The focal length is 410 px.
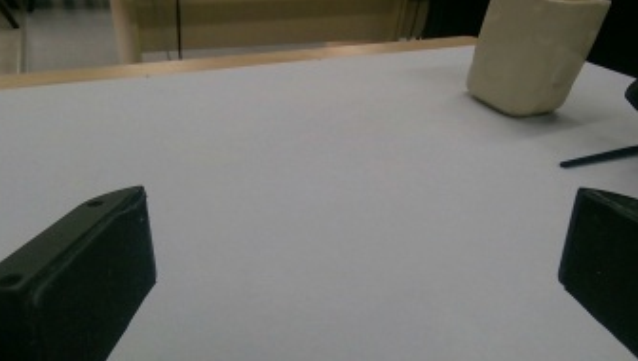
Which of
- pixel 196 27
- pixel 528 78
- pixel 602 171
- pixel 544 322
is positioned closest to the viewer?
pixel 544 322

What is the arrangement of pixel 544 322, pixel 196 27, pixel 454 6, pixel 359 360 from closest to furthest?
pixel 359 360 → pixel 544 322 → pixel 454 6 → pixel 196 27

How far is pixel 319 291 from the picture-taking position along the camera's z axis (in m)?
0.207

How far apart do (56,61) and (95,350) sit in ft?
8.654

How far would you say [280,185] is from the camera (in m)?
0.281

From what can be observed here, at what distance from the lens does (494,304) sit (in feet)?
0.693

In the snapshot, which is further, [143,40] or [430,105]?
[143,40]

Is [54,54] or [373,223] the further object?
[54,54]

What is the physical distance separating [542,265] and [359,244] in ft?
0.351

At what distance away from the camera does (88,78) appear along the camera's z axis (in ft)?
1.420

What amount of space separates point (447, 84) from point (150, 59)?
137.4 centimetres

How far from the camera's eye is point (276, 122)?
357 millimetres

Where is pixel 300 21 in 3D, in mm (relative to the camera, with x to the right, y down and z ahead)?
(-76, -656, 1730)

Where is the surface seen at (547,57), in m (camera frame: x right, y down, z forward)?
(0.205, -0.110, 0.374)

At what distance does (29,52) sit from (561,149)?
2.759 m

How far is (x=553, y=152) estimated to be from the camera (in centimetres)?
35.8

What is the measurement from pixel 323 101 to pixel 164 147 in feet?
0.540

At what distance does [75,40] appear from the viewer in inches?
99.16

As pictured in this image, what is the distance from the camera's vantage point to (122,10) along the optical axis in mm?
1571

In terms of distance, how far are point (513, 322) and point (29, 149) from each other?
0.321 meters

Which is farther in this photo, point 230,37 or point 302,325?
point 230,37

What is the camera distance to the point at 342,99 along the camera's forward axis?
1.353 ft

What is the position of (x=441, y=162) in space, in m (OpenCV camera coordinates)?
(0.097, -0.014, 0.328)
